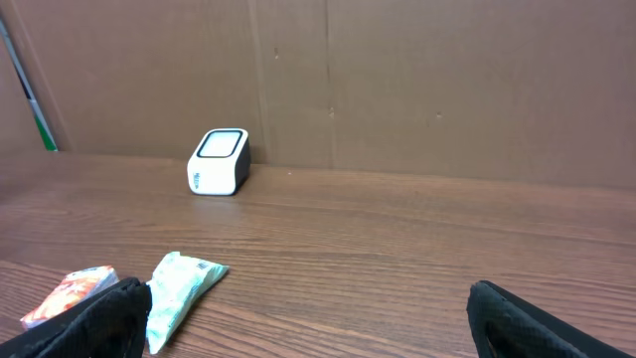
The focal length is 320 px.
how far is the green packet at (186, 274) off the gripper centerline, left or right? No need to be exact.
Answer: 14cm left.
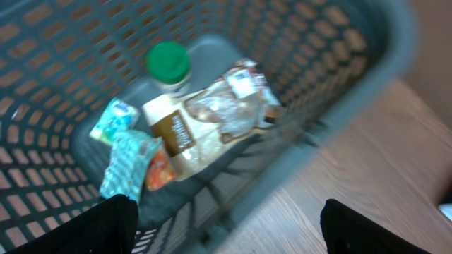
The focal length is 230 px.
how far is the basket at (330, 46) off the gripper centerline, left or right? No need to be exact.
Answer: 13cm right.
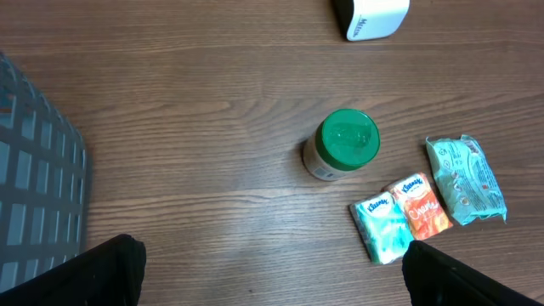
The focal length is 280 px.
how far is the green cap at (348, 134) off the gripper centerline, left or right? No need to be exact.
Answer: 8cm right.
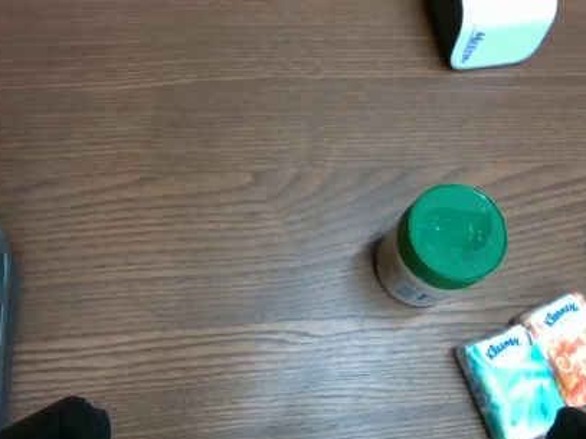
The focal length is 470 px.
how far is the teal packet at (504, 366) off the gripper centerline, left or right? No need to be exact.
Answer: 13cm right.
